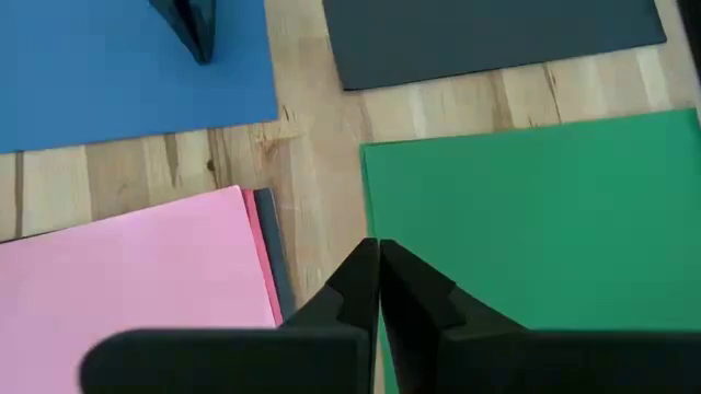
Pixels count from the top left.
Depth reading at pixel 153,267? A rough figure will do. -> In this image, the depth of pixel 153,267 is roughly 10 inches.
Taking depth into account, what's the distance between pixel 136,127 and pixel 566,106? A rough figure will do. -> Taking depth into account, pixel 136,127 and pixel 566,106 are 14 inches apart.
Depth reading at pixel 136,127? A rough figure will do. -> Pixel 136,127 sits 11 inches from the camera.
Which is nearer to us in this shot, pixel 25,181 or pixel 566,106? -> Of pixel 25,181 and pixel 566,106, the camera is closer to pixel 25,181.
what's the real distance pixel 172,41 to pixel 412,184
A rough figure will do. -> Pixel 172,41 and pixel 412,184 are 9 inches apart.
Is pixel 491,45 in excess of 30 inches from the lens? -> No
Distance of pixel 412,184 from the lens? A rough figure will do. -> From the look of it, pixel 412,184 is 11 inches from the camera.
